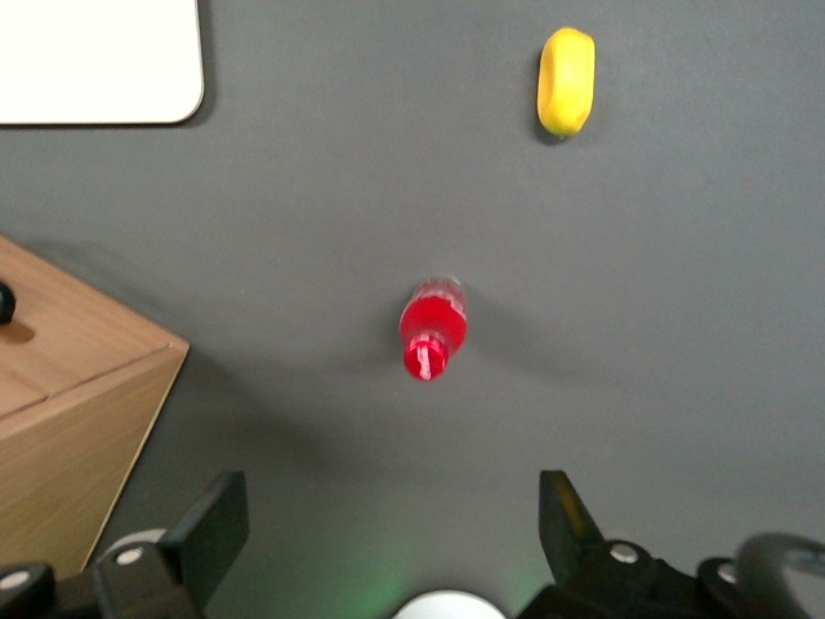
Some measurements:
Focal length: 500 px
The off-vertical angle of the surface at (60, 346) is 1 degree.
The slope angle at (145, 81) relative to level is 2 degrees.
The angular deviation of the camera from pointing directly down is 13 degrees.
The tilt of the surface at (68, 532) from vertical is 1 degree.
